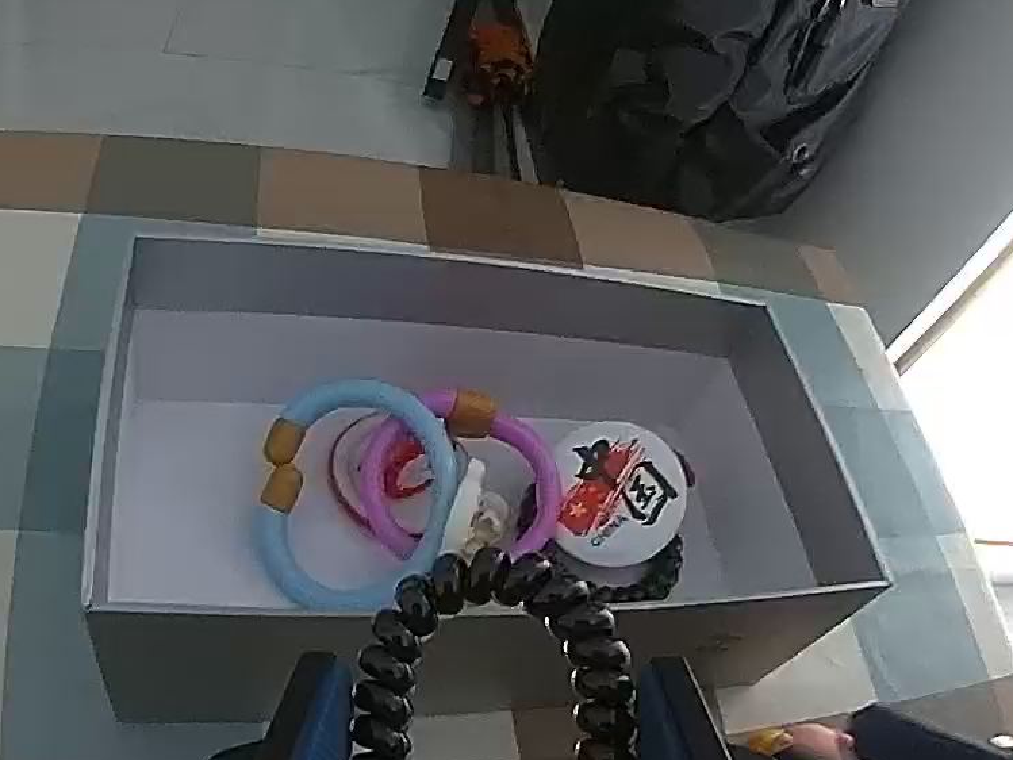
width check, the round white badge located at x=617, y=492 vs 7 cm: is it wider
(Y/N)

N

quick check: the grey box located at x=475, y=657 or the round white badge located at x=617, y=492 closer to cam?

grey box

